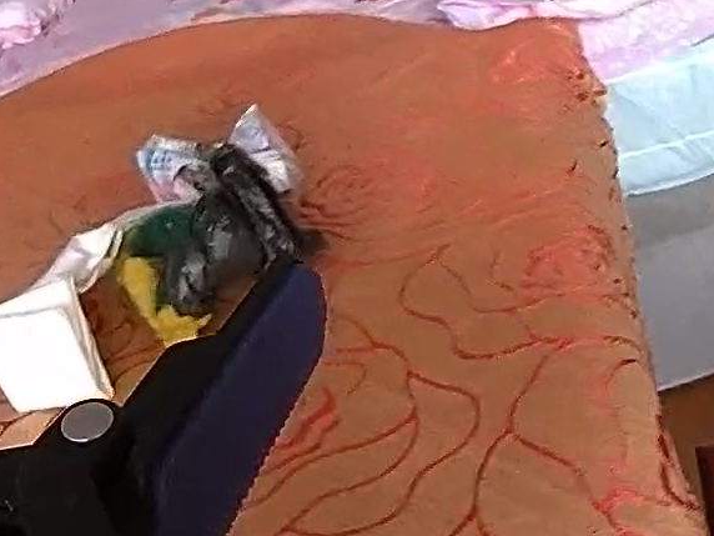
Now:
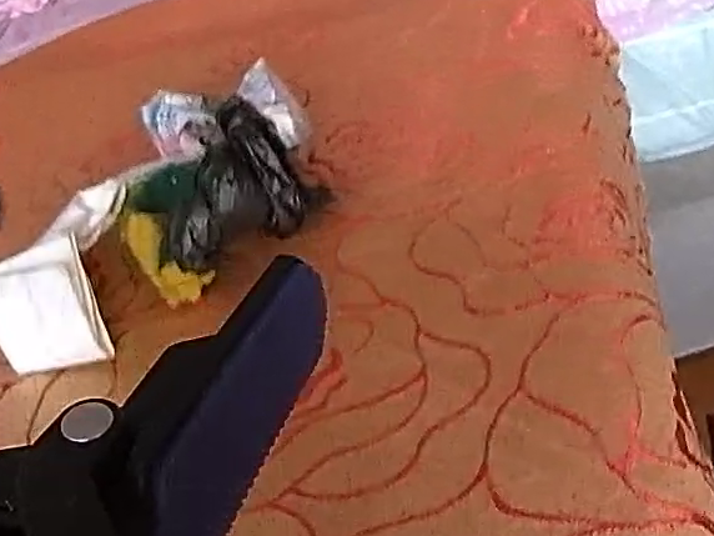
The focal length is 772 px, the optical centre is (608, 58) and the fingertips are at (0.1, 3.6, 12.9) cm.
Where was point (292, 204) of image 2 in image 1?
[285, 248]
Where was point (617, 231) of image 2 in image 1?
[602, 276]
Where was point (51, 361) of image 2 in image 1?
[52, 401]
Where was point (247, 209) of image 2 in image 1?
[242, 255]
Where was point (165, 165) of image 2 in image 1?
[160, 209]
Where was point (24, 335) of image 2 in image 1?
[24, 374]
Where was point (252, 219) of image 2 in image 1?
[246, 265]
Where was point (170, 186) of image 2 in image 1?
[165, 231]
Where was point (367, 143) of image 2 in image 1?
[358, 186]
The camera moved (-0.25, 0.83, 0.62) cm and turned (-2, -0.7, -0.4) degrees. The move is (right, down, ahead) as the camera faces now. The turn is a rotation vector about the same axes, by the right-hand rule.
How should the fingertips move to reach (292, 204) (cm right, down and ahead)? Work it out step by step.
Match in image 1: (285, 248)
Lens distortion: too large to triangulate
Depth by eye ≈ 27.4 cm
Right of the camera ≈ -12.1 cm
Down from the camera ≈ 5.6 cm
Offset = (right, down, depth) − fingertips = (-12.1, 5.6, 27.4) − (0.1, 3.6, 12.9) = (-12.2, 2.0, 14.5) cm
Between the fingers? no
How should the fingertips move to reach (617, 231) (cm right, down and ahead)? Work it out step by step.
Match in image 1: (602, 276)
Lens distortion: too large to triangulate
Depth by eye ≈ 28.5 cm
Right of the camera = (x − centre x) × depth / focal length = (617 − 608) × 28.5 / 772 = 0.3 cm
Down from the camera = (y − centre y) × depth / focal length = (231 − 58) × 28.5 / 772 = 6.4 cm
Offset = (right, down, depth) − fingertips = (0.3, 6.4, 28.5) − (0.1, 3.6, 12.9) = (0.2, 2.8, 15.6) cm
Between the fingers? no
